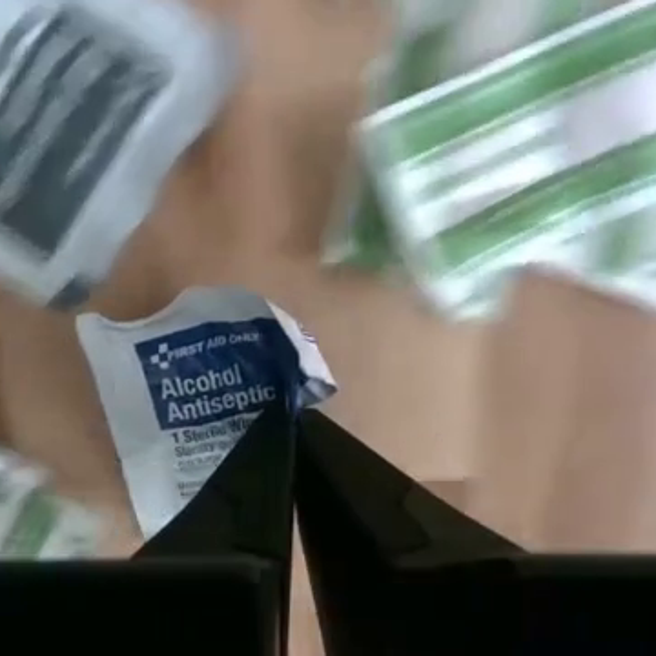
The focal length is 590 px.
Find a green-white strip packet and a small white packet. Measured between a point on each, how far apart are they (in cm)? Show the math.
Green-white strip packet: at (533, 152), depth ~ 10.0 cm
Small white packet: at (192, 365), depth ~ 10.4 cm
Offset in the image plane ~ 6.9 cm
Depth offset = 10.4 - 10.0 = 0.4 cm
Straight-line distance = sqrt(offset in the image plane**2 + depth offset**2) = sqrt(6.9**2 + 0.4**2) = 6.9 cm
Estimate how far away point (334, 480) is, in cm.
7.5
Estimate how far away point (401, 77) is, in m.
0.10
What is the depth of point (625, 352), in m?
0.11
